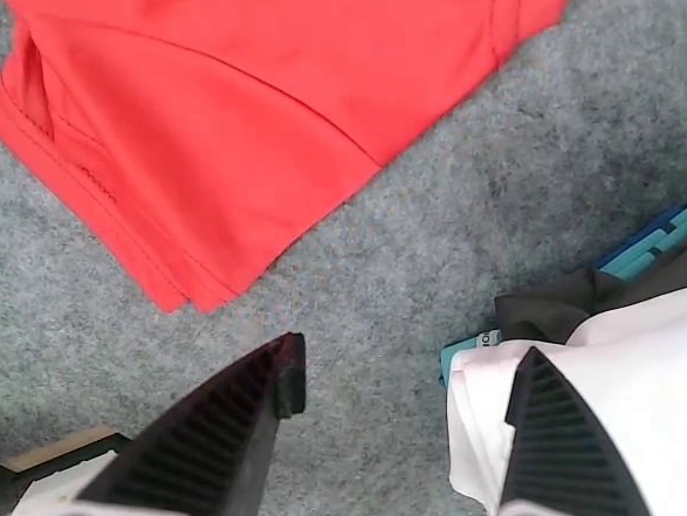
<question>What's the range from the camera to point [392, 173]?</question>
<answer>22.1 centimeters</answer>
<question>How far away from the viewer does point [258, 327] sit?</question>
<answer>24.2 centimeters</answer>
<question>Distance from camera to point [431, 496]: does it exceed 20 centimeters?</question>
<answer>yes</answer>
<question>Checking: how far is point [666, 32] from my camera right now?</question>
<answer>20.6 centimeters</answer>
